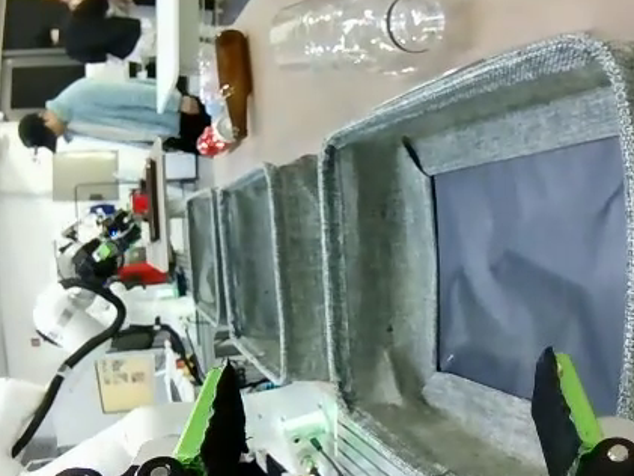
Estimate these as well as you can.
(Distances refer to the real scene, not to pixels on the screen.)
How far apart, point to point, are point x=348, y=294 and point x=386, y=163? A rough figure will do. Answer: Roughly 108 millimetres.
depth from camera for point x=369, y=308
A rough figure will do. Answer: The camera is 437 millimetres from point x=369, y=308.
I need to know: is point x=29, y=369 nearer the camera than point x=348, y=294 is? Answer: Nope.
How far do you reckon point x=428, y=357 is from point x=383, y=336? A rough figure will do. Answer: Best guess: 42 millimetres.
